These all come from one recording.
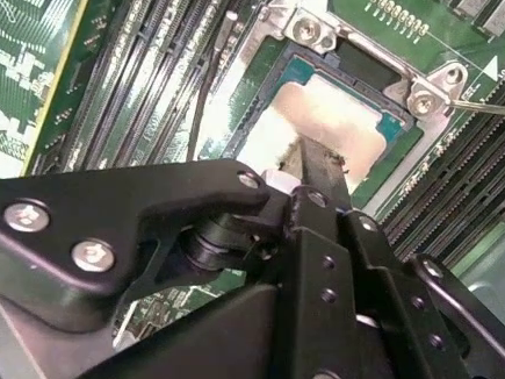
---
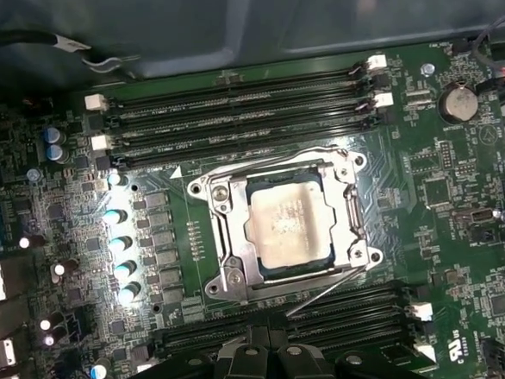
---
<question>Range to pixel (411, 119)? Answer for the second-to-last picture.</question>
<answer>Around 0.16 meters</answer>
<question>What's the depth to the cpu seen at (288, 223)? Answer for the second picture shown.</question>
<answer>Around 0.19 meters</answer>
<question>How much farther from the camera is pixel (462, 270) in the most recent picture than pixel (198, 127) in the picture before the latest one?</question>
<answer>0.04 meters</answer>
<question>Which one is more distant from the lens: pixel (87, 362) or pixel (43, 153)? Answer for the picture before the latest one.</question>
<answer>Pixel (43, 153)</answer>
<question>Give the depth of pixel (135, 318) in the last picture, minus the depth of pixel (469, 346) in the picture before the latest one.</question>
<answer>0.08 meters</answer>
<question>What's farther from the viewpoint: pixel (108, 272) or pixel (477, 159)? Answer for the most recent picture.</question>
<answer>Pixel (477, 159)</answer>
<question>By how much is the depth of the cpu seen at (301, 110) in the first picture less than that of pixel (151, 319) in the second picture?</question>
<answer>0.03 meters</answer>
